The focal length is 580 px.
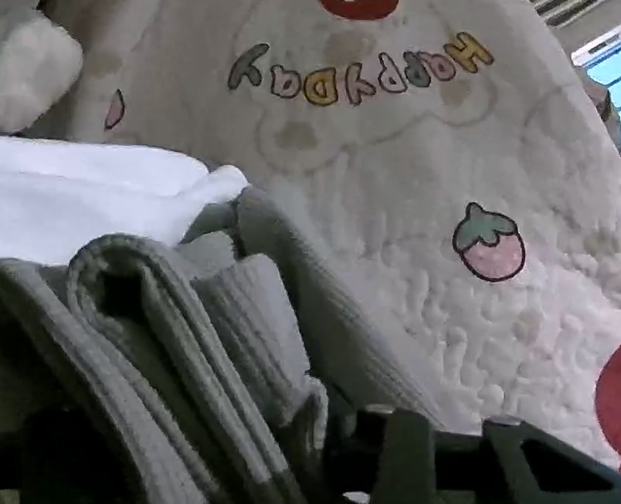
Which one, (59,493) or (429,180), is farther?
(429,180)

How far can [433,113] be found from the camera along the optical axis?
521mm

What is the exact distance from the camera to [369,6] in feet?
1.715

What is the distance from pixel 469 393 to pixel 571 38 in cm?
209.2

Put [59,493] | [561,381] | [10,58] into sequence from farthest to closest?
[561,381] → [10,58] → [59,493]

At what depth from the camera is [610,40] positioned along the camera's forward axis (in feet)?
6.932

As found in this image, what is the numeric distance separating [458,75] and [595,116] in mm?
153

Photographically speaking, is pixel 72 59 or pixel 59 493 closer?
pixel 59 493

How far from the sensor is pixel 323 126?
52.0cm

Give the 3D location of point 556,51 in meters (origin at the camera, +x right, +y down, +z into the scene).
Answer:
(0.259, -0.203, 0.534)

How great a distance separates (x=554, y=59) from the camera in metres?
0.531

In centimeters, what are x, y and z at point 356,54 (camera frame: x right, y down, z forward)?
(4.6, -18.3, 51.8)

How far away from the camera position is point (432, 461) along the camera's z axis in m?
0.086

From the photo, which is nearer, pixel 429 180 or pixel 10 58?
pixel 10 58

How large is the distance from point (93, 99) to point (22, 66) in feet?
0.322

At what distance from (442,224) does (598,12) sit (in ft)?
7.034

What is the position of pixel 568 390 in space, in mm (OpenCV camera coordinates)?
(252, 131, 508)

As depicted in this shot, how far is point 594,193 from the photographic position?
1.711 ft

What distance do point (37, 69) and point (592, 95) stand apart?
1.081 meters

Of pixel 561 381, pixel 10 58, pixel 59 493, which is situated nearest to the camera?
pixel 59 493

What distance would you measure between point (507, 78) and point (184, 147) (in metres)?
0.321

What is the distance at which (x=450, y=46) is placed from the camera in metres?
0.528

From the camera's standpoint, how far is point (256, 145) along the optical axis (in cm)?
52.3
